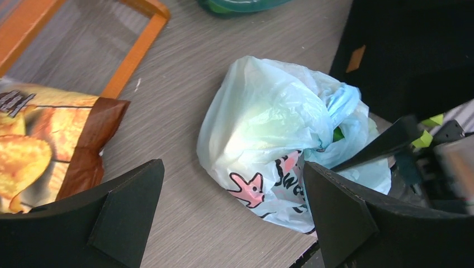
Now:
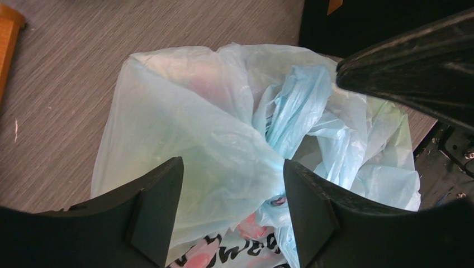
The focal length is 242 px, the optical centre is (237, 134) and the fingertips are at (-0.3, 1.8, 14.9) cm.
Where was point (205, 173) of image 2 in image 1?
[298, 119]
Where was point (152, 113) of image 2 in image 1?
[270, 84]
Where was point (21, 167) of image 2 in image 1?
[133, 110]
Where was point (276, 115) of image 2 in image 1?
[331, 104]
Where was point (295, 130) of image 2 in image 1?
[341, 114]
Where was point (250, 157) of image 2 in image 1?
[321, 117]
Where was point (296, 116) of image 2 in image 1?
[342, 107]
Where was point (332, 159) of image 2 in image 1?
[351, 136]
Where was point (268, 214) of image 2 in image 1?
[314, 155]
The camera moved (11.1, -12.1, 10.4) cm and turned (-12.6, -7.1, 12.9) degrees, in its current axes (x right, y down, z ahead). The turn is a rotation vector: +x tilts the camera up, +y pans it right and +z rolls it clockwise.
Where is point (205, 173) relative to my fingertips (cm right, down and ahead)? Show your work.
Match in image 1: (298, 119)
Lens distortion: small
With the camera's turn undone = (298, 119) rotated by (12.6, 7.1, -12.9) degrees = (323, 44)
Shift in y = 44 - 173 = -129 px
Pixels from centre = 44 - 134 = -90 px
Depth = (focal length × move down - pixels from centre × move ahead) / shift = (242 × (-12.1) - (-90) × 10.4) / (-129) = (-2928.2 - (-936)) / (-129) = -1992.2 / (-129) = 15.4 cm
Right of the camera = (x - centre x) × depth / focal length = (205 - 237) × 15.4 / 242 = -2.0 cm
Down from the camera = (y - centre y) × depth / focal length = (173 - 134) × 15.4 / 242 = 2.5 cm
Offset = (right, down, depth) - fingertips = (-2.0, 2.5, 15.4) - (-0.3, 1.8, 14.9) = (-1.7, 0.7, 0.5) cm
Between the fingers? yes
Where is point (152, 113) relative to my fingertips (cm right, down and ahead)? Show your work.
Match in image 1: (270, 84)
Lens distortion: small
With the camera's turn undone = (270, 84) rotated by (12.6, 7.1, -12.9) degrees = (285, 13)
Shift in x = 285 - 152 = 133 px
Pixels from centre = 285 - 237 = 48 px
Depth = (focal length × move right - pixels from centre × move ahead) / shift = (242 × 11.1 - 48 × 10.4) / 133 = (2686.2 - 499.2) / 133 = 2187 / 133 = 16.4 cm
Right of the camera = (x - centre x) × depth / focal length = (152 - 237) × 16.4 / 242 = -5.8 cm
Down from the camera = (y - centre y) × depth / focal length = (113 - 134) × 16.4 / 242 = -1.4 cm
Offset = (right, down, depth) - fingertips = (-5.8, -1.4, 16.4) - (-0.3, 1.8, 14.9) = (-5.5, -3.2, 1.5) cm
Between the fingers? no
